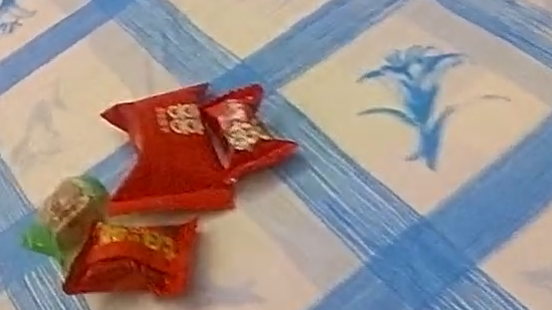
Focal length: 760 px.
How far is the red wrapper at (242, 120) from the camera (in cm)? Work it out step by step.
Actual size ≈ 3.3 cm
Edges: (229, 93), (266, 168)
Size in pixels = √((266 - 229)² + (168 - 93)²) = 84 px
Depth = focal length · actual size / size in pixels = 760 · 3.3 / 84 = 29.9 cm
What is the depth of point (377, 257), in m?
0.252
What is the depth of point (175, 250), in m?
0.264
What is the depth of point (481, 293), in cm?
23.4
